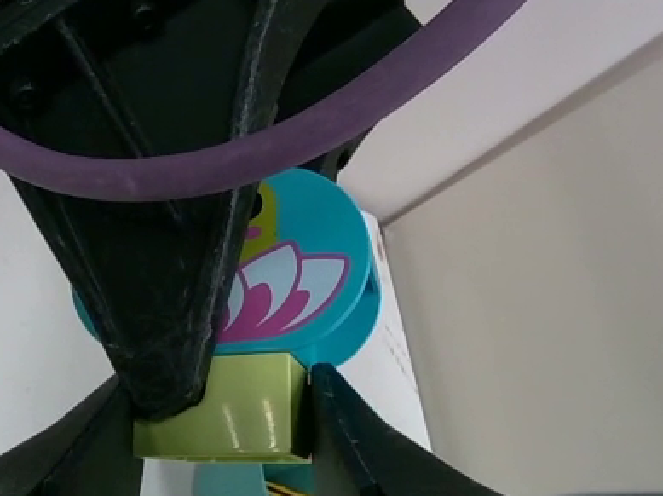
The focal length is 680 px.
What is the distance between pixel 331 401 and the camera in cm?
11.7

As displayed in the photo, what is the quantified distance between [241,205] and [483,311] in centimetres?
67.5

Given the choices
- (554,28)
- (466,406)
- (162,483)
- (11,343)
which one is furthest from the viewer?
(466,406)

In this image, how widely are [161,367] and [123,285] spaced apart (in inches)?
0.67

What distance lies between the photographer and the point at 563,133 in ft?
2.541

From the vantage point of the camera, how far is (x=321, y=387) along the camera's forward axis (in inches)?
4.99

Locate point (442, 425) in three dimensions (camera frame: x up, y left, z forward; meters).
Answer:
(-0.197, -0.122, 0.754)

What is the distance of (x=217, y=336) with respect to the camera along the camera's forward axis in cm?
12.6

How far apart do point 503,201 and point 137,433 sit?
720mm

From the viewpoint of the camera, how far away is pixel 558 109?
2.570 feet

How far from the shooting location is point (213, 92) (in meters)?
0.134

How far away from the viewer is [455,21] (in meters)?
0.089

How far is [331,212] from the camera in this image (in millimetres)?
137

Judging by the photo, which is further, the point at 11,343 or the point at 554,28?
the point at 554,28

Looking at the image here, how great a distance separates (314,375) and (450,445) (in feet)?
2.123

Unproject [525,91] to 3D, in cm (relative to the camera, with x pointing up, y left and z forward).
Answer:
(16.6, -20.5, 76.0)

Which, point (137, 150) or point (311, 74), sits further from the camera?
point (311, 74)

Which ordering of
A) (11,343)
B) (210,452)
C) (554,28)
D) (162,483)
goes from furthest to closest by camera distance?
1. (554,28)
2. (162,483)
3. (11,343)
4. (210,452)

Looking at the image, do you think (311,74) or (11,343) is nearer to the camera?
(311,74)

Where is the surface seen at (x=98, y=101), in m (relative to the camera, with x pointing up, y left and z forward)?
(0.029, 0.047, 0.132)

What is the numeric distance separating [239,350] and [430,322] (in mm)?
703

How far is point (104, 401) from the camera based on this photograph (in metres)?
0.114
